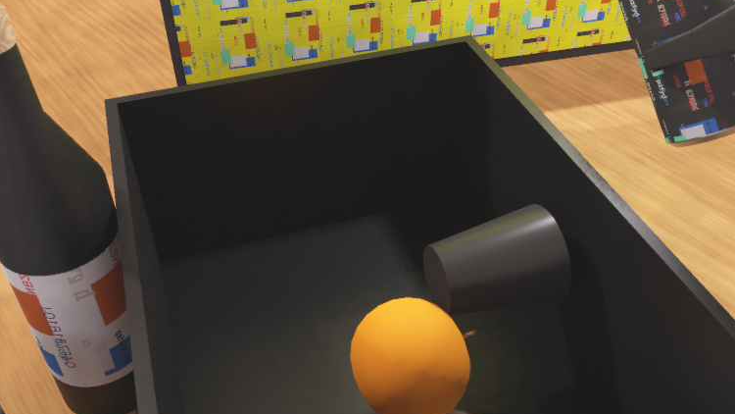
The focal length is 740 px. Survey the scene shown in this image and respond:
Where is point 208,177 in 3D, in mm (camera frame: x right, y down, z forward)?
(-133, -25, 621)

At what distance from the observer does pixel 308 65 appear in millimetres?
592

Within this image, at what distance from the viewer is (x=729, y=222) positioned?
69.8 centimetres

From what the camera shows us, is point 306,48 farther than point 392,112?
Yes

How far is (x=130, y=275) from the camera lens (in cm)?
41.7

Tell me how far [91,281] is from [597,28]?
558 mm

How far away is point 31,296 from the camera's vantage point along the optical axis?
0.459m

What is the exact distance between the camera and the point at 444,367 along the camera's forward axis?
0.451 meters

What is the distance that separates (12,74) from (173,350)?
266mm

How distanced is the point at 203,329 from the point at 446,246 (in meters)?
0.229

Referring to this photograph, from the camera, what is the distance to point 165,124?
1.894 ft

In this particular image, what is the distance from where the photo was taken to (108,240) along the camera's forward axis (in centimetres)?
46.3

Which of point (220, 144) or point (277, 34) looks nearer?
point (220, 144)

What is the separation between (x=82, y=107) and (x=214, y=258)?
1.053 ft

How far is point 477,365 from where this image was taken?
573 millimetres

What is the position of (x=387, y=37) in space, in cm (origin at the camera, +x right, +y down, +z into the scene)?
(1.9, -16.2, 71.5)
